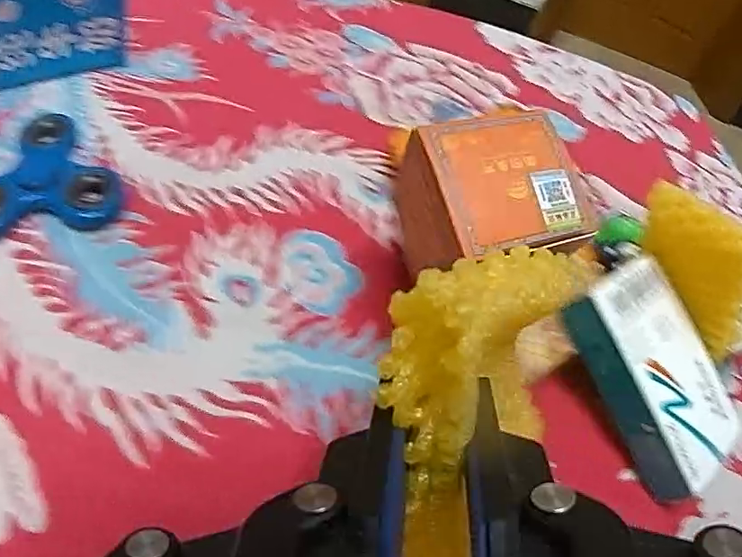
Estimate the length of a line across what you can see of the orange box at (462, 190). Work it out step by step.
Real size ~ 6.1 cm
Endpoints: (397, 205), (575, 165)
Size in pixels = sqrt((575 - 397)**2 + (205 - 165)**2) = 182 px
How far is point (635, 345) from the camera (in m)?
0.19
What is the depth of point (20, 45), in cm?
19.3
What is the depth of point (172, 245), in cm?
19.0
